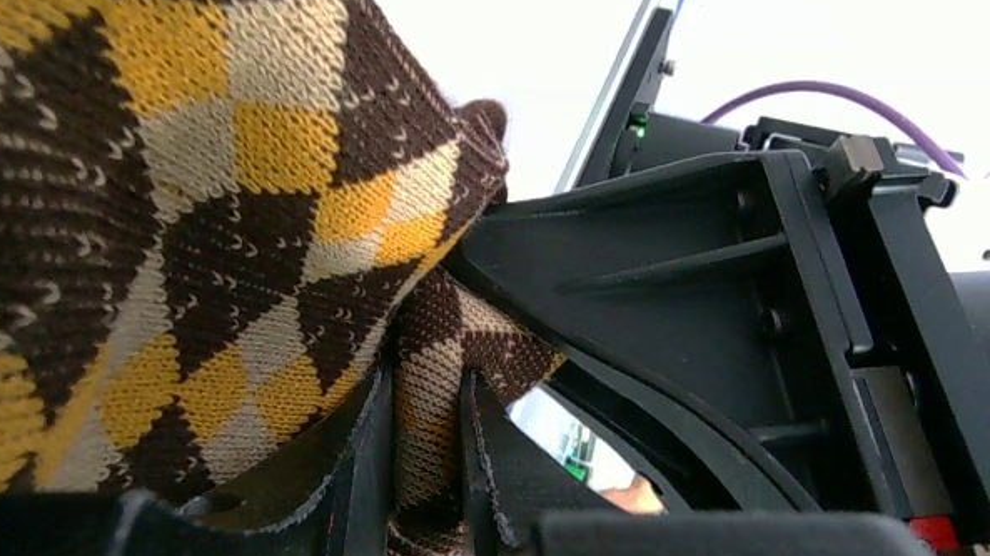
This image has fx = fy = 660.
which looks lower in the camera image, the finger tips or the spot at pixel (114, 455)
the spot at pixel (114, 455)

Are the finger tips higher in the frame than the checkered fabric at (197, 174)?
no

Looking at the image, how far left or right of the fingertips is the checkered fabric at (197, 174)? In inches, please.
1.0 inches to the left

